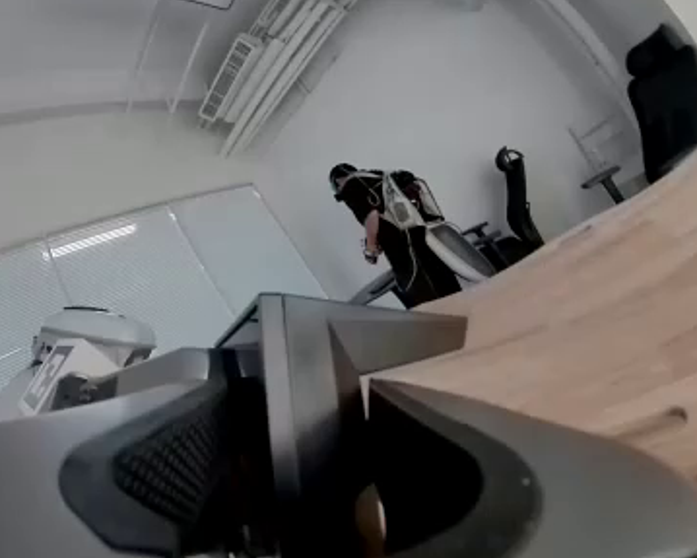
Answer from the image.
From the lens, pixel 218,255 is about 2.51 meters away.
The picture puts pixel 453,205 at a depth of 2.46 meters.
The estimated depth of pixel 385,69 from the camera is 2.25 meters.
